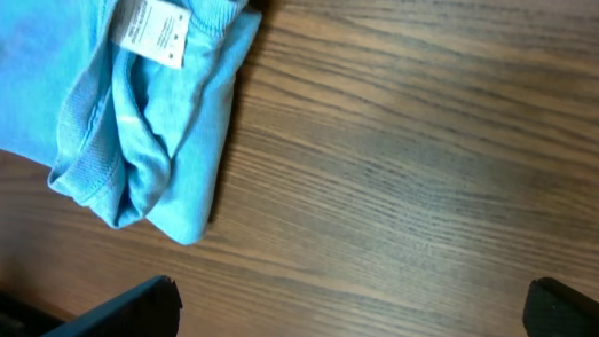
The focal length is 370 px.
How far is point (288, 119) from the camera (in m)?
0.213
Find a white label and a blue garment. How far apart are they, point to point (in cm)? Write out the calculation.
White label: at (150, 24), depth ≈ 17.0 cm
Blue garment: at (117, 117), depth ≈ 19.1 cm
Offset in the image plane ≈ 5.0 cm
Depth offset = 19.1 - 17.0 = 2.1 cm
Total distance = √(offset in the image plane² + depth offset²) = √(5.0² + 2.1²) = 5.4 cm
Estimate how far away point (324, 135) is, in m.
0.209
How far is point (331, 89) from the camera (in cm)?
19.7
